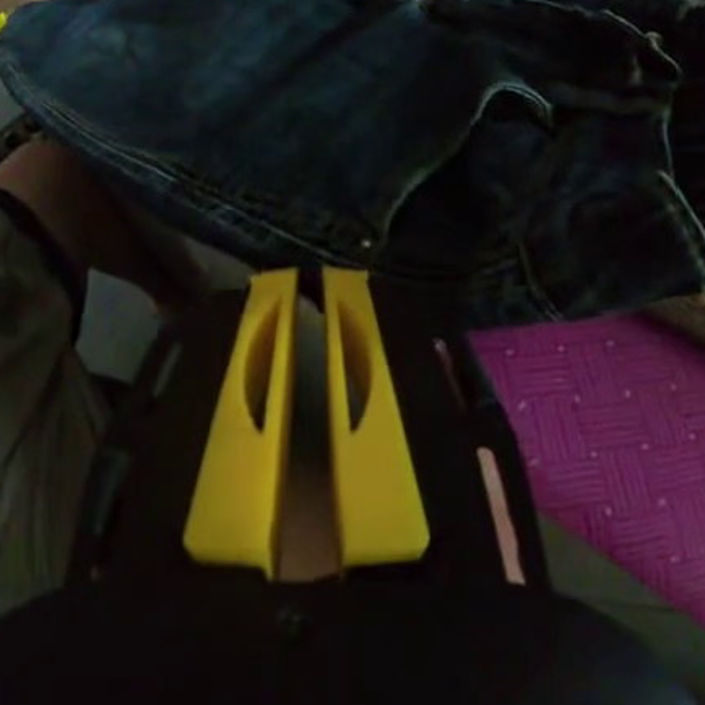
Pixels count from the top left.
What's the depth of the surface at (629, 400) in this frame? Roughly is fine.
I'd say 17 cm.

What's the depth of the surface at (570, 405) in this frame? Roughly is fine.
I'd say 17 cm.

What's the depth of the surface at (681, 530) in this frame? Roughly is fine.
I'd say 14 cm.

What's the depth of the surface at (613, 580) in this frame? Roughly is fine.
I'd say 14 cm.

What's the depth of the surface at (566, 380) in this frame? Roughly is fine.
I'd say 17 cm.

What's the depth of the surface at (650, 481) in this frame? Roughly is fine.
I'd say 15 cm.

